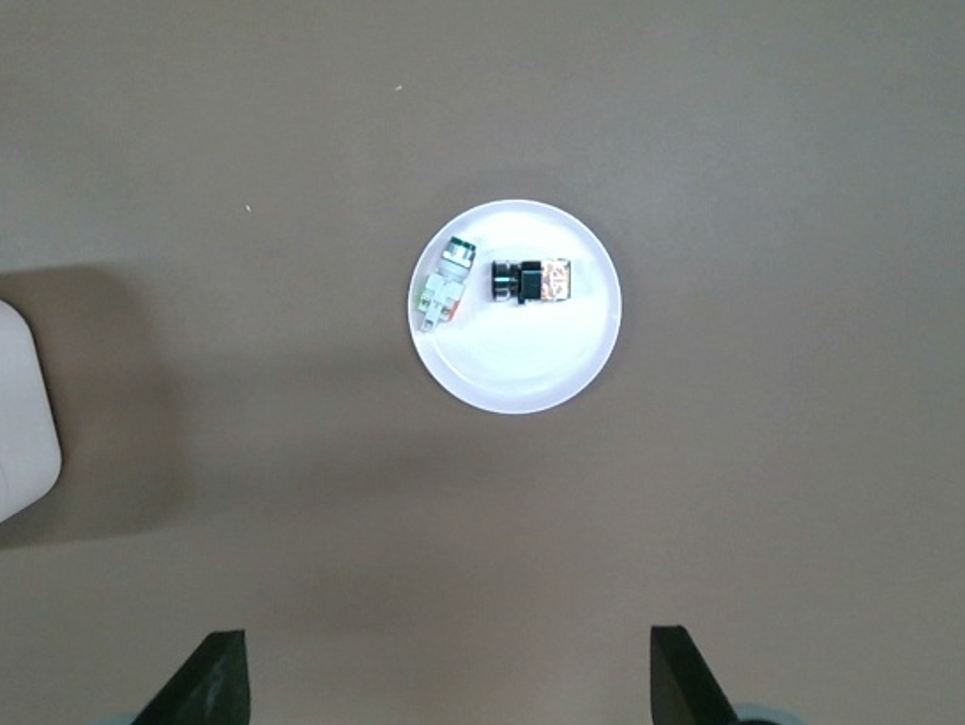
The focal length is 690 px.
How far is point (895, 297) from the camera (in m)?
0.599
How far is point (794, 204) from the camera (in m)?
0.588
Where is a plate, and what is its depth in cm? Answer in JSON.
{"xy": [508, 358], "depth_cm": 61.8}
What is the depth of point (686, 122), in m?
0.579
